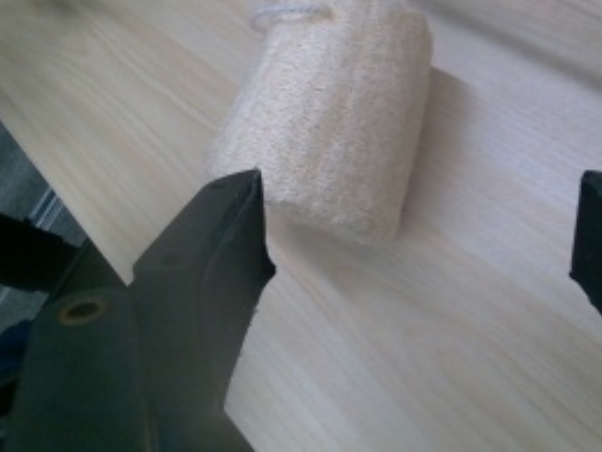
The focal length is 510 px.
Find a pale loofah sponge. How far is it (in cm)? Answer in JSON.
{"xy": [323, 124], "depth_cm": 15.0}
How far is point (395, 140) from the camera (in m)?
0.160
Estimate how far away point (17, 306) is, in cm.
123.1
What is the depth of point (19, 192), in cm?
125.8
